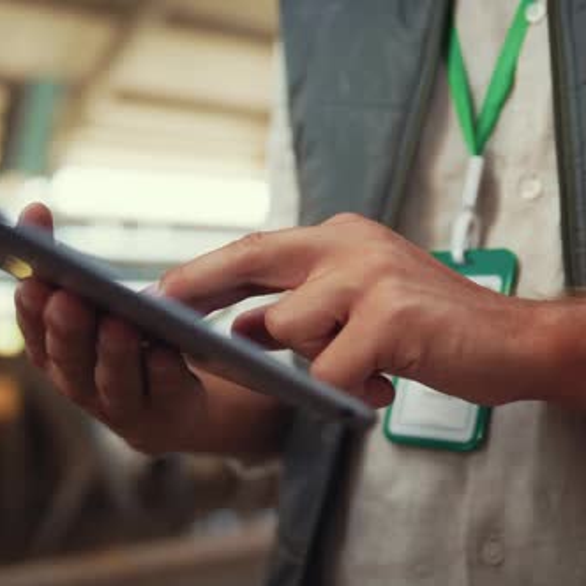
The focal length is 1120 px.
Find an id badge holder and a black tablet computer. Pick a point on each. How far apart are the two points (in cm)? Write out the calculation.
Id badge holder: pixel (433, 405), depth ~ 65.0 cm
Black tablet computer: pixel (119, 299), depth ~ 46.2 cm
Difference across the image ~ 15.3 cm
Depth difference = 65.0 - 46.2 = 18.8 cm
Straight-line distance = sqrt(difference across the image**2 + depth difference**2) = sqrt(15.3**2 + 18.8**2) = 24.2 cm
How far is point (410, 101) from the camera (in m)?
0.681
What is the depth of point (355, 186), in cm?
69.0
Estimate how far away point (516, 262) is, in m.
0.644
